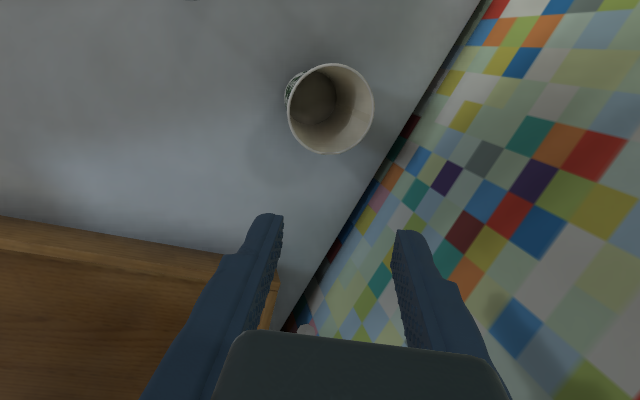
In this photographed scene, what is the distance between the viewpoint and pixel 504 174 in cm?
31.9

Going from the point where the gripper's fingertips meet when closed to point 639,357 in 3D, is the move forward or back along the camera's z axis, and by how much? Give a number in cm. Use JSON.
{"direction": "forward", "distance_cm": 2.9}

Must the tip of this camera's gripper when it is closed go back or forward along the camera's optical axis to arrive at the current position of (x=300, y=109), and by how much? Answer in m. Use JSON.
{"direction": "forward", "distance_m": 0.250}

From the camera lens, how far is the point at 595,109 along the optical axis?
0.273 meters

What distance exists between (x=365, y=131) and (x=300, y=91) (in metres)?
0.093

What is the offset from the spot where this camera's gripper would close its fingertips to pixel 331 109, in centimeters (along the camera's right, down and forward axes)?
(0.5, -11.0, 25.8)

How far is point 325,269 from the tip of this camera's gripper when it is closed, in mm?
347

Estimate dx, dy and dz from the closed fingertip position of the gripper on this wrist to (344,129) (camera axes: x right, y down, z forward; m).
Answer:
(0.016, -0.083, 0.221)

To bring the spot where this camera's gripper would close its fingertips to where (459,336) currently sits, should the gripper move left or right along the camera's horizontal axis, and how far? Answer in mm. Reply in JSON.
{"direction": "right", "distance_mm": 27}

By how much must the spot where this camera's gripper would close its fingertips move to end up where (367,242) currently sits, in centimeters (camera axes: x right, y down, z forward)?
(4.5, 3.0, 28.2)

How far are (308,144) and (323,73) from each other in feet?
0.299

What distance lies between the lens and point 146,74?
38.0 centimetres

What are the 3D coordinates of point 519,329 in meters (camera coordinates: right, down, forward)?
(0.124, 0.081, 0.255)

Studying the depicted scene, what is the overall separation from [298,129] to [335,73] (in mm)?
61

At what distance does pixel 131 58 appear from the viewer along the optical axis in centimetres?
37.2

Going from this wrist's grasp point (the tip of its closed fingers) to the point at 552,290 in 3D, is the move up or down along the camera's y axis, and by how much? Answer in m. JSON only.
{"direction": "down", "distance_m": 0.038}

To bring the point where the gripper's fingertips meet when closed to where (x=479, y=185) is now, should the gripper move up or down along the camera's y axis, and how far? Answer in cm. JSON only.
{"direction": "up", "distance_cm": 2.8}

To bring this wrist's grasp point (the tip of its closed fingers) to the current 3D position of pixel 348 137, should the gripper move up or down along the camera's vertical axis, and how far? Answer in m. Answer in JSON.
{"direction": "up", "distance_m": 0.073}

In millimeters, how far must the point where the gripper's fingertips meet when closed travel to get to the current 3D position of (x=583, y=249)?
165

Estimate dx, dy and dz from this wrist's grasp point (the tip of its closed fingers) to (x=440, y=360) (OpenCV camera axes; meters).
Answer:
(0.006, 0.002, -0.121)
